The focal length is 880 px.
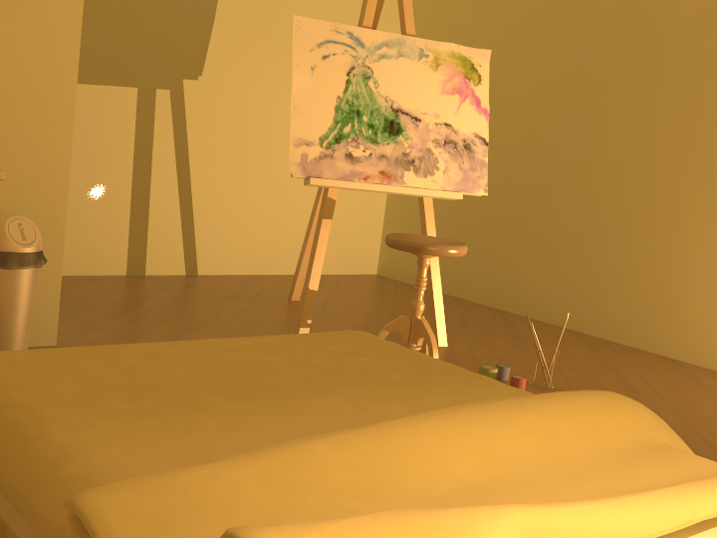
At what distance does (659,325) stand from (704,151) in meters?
0.93

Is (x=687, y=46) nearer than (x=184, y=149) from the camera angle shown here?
Yes

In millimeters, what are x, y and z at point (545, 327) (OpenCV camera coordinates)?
(1074, 336, 5168)

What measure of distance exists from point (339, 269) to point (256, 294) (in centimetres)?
124

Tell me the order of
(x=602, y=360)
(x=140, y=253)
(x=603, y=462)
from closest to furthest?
(x=603, y=462)
(x=602, y=360)
(x=140, y=253)

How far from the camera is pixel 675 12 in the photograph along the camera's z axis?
4.72 meters

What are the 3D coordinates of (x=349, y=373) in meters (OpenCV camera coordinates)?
(-0.02, 0.22, 1.89)

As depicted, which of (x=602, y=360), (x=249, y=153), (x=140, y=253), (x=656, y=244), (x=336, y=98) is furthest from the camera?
(x=249, y=153)

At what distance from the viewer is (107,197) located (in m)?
4.91

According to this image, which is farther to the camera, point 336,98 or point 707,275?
point 707,275

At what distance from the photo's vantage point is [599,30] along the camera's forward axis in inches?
199

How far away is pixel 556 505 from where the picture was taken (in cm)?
112

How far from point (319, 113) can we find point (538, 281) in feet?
6.73

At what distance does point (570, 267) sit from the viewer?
205 inches

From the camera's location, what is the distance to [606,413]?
1686 mm

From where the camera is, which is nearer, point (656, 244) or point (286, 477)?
point (286, 477)

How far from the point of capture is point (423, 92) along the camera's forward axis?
13.8 feet

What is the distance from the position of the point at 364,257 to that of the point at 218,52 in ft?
6.08

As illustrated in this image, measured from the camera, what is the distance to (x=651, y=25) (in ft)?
15.8

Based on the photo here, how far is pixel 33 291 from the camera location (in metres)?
3.01

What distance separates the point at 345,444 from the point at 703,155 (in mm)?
3873

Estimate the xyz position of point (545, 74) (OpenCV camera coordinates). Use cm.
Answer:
(111, -116, 533)

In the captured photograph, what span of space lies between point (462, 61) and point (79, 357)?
9.88 feet
